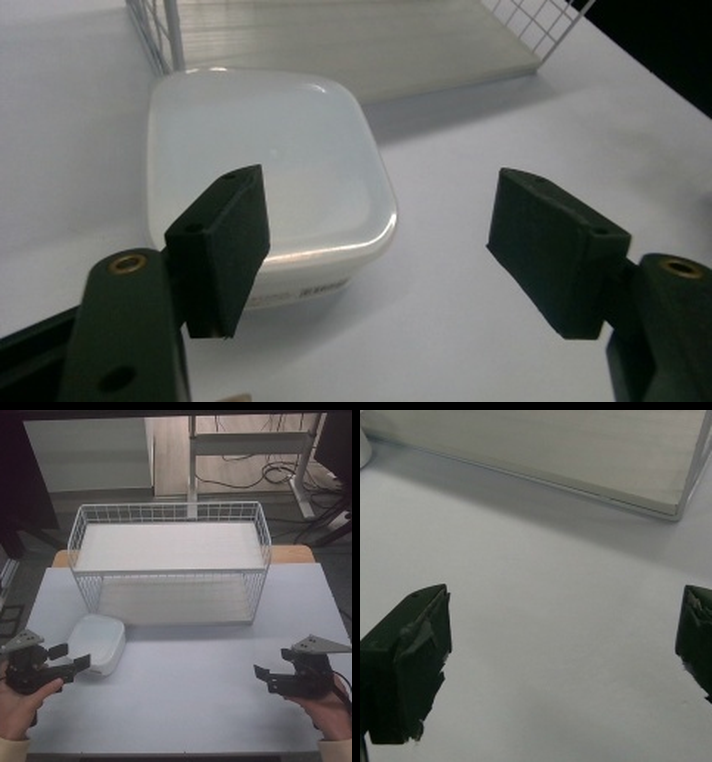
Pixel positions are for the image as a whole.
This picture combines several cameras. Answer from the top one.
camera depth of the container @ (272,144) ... 0.18m
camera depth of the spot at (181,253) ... 0.07m
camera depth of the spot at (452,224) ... 0.27m
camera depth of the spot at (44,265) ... 0.18m
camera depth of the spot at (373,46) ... 0.34m
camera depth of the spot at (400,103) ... 0.33m
